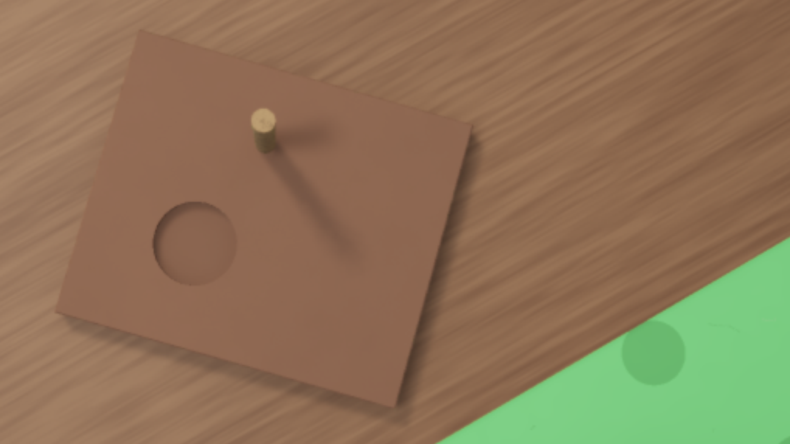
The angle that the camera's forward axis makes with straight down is 7°.
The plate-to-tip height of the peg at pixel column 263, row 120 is 1.8 inches.
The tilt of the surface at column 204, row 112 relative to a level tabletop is 0°.
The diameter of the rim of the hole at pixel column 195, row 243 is 1.0 inches.
